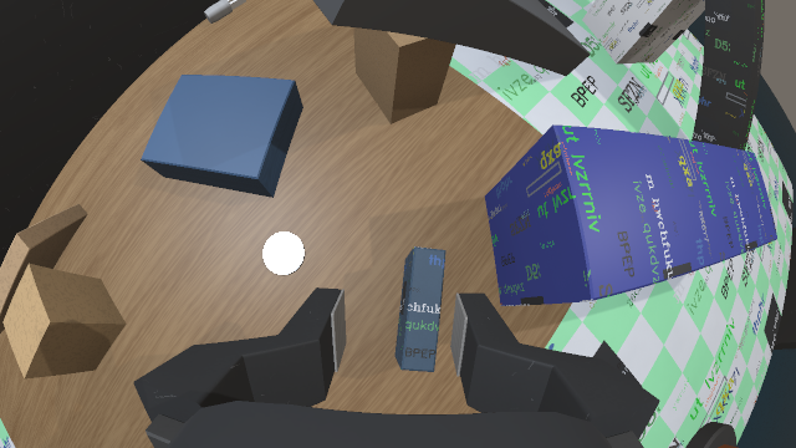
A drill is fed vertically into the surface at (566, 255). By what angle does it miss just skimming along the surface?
0 deg.
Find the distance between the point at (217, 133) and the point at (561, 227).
0.171 meters.
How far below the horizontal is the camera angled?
75 deg.
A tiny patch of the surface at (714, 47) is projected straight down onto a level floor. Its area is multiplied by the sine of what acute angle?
0 deg.
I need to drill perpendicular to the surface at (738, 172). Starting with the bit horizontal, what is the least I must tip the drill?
90 deg.
